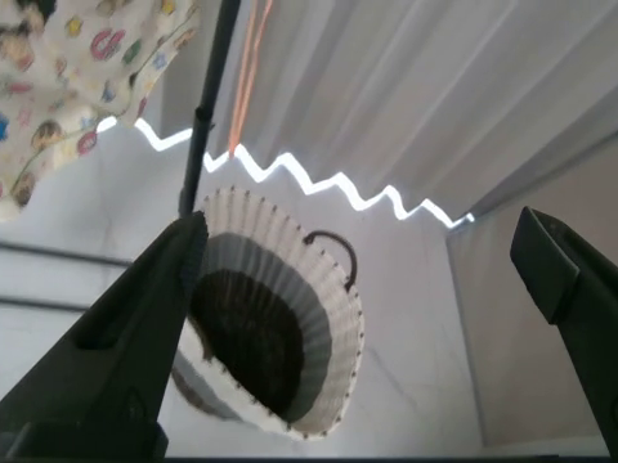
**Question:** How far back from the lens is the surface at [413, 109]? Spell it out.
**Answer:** One hundred twenty-five centimetres

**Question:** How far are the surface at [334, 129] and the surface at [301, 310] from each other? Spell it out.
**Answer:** Sixty-three centimetres

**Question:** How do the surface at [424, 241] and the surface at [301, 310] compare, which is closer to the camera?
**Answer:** The surface at [301, 310]

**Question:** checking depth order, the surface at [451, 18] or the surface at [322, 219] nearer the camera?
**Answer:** The surface at [451, 18]

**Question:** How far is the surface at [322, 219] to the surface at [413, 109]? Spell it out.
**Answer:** Forty-eight centimetres

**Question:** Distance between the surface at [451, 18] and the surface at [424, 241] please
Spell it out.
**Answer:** Eighty-three centimetres

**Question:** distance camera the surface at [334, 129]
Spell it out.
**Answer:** One hundred thirty-six centimetres

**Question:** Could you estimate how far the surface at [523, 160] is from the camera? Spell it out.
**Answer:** One hundred thirty-eight centimetres

